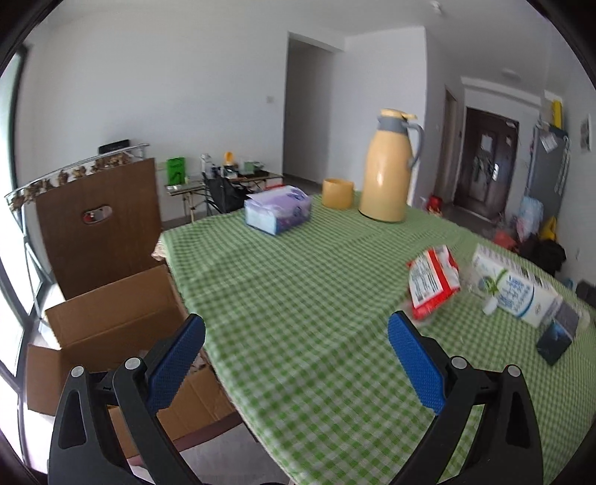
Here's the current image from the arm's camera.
pixel 418,347 observed depth	0.08 meters.
extra camera distance pixel 361,66 compared to pixel 419,418	2.23 meters.
less depth (pixel 261,285 vs pixel 338,124)	Pixel 261,285.
